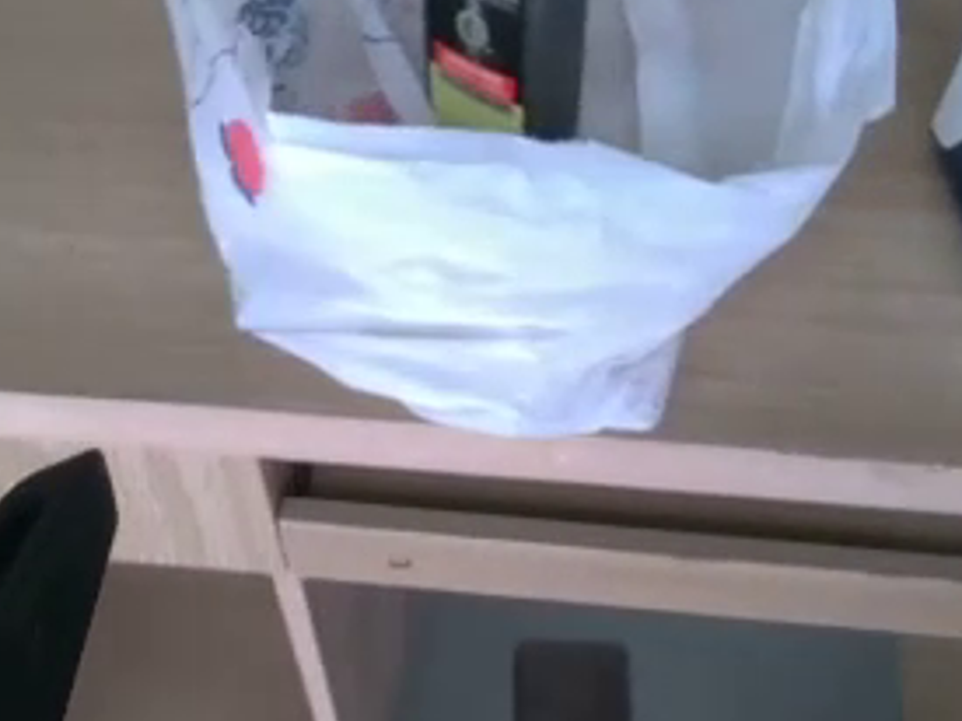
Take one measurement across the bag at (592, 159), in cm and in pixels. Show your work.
Actual span ~ 22.7 cm
Edges: (194, 159), (851, 159)
Span in pixels = 851 - 194 = 657 px
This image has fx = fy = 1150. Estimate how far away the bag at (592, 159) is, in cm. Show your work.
Depth = focal length * actual span / span in pixels = 1150 * 22.7 / 657 = 39.7 cm
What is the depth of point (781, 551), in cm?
49.5
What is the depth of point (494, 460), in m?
0.427
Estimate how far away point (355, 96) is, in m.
0.508
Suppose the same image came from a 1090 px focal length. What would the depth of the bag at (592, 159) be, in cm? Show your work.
Depth = focal length * actual span / span in pixels = 1090 * 22.7 / 657 = 37.7 cm
